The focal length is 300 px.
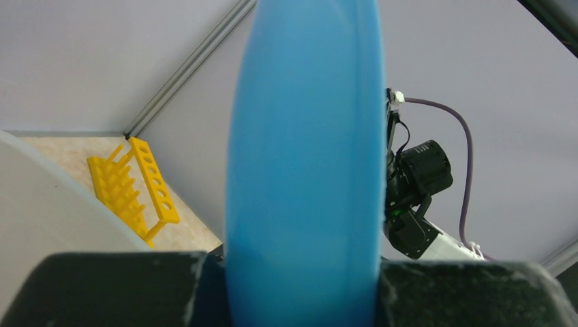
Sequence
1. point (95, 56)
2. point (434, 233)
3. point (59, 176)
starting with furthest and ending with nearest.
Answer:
point (95, 56), point (434, 233), point (59, 176)

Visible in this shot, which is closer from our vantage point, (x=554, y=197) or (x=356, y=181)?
(x=356, y=181)

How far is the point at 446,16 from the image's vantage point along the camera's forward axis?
2.280 ft

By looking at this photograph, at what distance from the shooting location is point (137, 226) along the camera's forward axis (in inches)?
21.90

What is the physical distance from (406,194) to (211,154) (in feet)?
1.906

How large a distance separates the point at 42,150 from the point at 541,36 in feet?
3.518

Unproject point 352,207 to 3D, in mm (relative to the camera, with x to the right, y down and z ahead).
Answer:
(12, 9, 61)

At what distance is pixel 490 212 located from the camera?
71.7cm

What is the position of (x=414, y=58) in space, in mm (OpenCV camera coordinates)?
(295, -257, 714)

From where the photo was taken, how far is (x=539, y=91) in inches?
26.73

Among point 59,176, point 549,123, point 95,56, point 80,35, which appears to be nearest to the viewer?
point 59,176

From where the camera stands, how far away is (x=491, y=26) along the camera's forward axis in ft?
2.240

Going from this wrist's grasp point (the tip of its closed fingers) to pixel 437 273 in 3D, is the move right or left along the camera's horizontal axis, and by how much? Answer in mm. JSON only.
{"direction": "right", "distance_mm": 16}

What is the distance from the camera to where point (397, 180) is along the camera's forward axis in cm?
40.7

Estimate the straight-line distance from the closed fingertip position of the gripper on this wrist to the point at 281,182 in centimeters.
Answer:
8.8

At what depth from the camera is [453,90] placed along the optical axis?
2.317 ft

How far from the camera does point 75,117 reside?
63.0 cm

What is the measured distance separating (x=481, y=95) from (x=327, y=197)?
31.23 inches

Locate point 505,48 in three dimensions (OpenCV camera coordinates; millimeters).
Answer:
(496, -271, 682)

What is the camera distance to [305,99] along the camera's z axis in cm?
6.6

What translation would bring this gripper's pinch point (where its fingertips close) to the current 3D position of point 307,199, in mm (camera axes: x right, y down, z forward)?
(3, -12, -88)

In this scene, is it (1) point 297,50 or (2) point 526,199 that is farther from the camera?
(2) point 526,199

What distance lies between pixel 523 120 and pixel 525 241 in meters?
0.293

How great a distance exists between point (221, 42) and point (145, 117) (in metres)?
0.300

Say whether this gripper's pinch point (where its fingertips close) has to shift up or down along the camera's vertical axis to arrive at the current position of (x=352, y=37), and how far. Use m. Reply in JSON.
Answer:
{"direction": "up", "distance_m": 0.049}

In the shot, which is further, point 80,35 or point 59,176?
point 80,35

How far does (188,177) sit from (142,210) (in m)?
0.277
